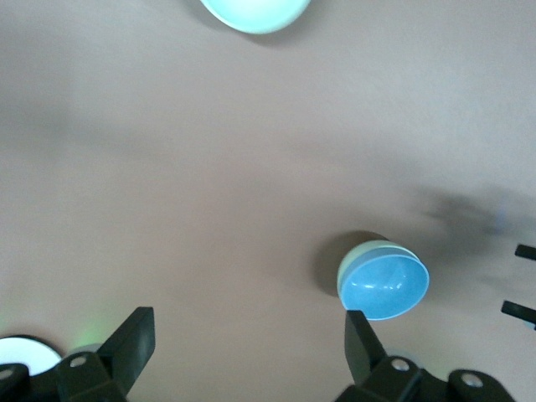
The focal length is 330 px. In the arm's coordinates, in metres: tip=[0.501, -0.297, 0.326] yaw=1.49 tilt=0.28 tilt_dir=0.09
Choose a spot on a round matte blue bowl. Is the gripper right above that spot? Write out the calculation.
Round matte blue bowl: at (383, 282)
Where the gripper would land: (251, 165)
Offset right in the image ~ 0.208 m
Offset up in the image ~ -0.196 m
Image right, in the arm's axes = (cos(yaw), sin(yaw)) = (cos(1.49), sin(1.49)) = (0.081, 0.997)
Image up, in the arm's axes = (-sin(yaw), cos(yaw)) = (-0.997, 0.081)
Move = offset right * image right + offset up * image up = 0.208 * (0.081, 0.997) + (-0.196) * (-0.997, 0.081) = (0.212, 0.191) m
New position = tip + move = (0.501, -0.297) + (0.212, 0.191) = (0.713, -0.106) m
Distance to move = sqrt(0.212**2 + 0.191**2) = 0.285 m
Lined up (within 0.02 m)? 0.285 >= 0.02, so no
